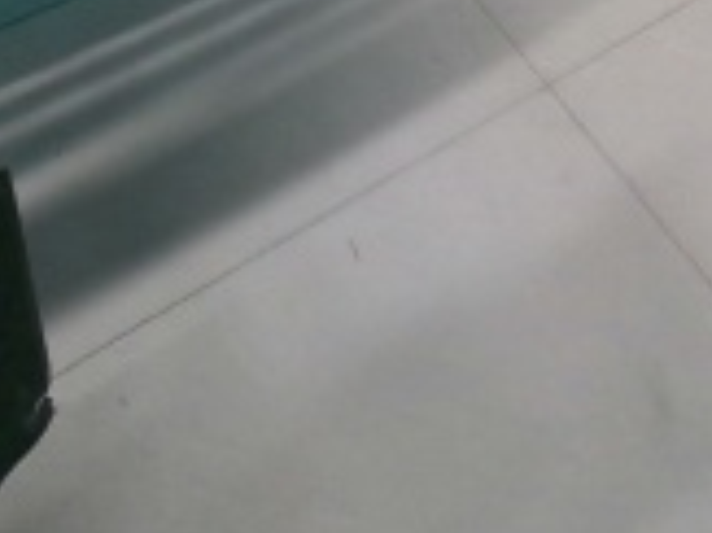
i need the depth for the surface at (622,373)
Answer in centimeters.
13.1 cm
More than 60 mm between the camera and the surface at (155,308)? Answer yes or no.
yes
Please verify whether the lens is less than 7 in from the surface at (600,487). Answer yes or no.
yes
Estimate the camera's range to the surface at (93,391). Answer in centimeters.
12.2 cm
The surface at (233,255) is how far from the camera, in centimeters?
13.1 cm
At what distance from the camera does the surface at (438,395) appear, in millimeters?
127 mm
